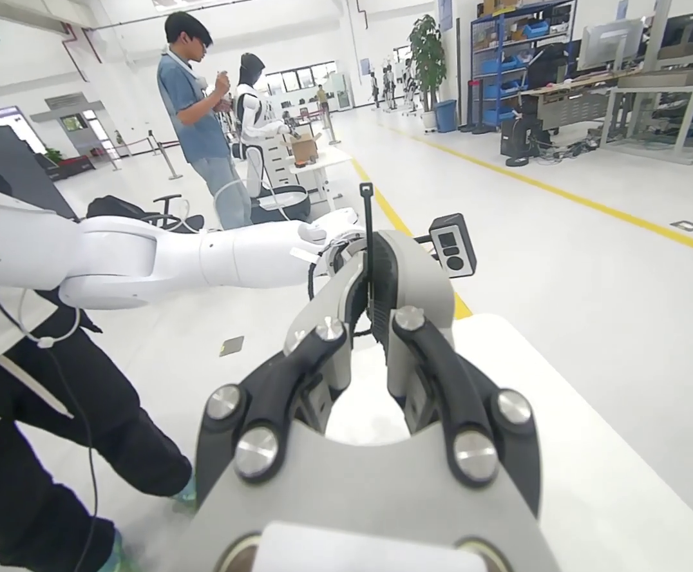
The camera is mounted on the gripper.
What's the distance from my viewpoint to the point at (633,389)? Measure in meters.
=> Around 1.067 meters.
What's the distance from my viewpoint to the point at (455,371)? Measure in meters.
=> Around 0.073 meters.
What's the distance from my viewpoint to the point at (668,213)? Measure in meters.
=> Around 1.760 meters.
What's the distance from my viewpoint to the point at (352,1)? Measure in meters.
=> Around 5.267 meters.
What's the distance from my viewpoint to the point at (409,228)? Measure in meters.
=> Around 2.394 meters.
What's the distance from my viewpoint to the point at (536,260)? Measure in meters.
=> Around 1.729 meters.
